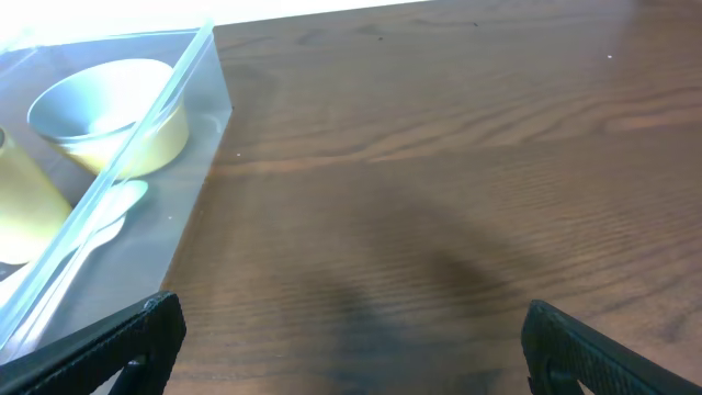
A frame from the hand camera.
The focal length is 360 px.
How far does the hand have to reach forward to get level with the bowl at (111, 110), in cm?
28.0

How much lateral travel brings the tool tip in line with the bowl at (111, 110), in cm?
23.7 to the left

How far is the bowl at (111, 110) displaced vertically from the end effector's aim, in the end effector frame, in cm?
0.3 up

